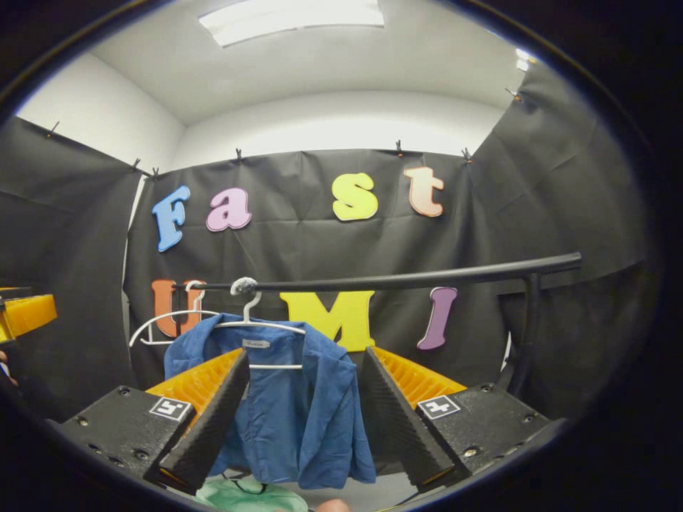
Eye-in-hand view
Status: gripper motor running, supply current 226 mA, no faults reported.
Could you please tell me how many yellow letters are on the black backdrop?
Two yellow letters.

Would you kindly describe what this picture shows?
A fisheye view shows a two-jawed gripper in front of a blue garment on a white hanger, hung from a dark rail, with colourful letters on a black fabric backdrop behind it.

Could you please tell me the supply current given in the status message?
226 mA.

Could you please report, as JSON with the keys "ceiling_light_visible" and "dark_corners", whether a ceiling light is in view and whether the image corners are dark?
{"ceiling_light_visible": true, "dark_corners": true}

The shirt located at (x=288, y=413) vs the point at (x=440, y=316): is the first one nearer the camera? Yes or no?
Yes

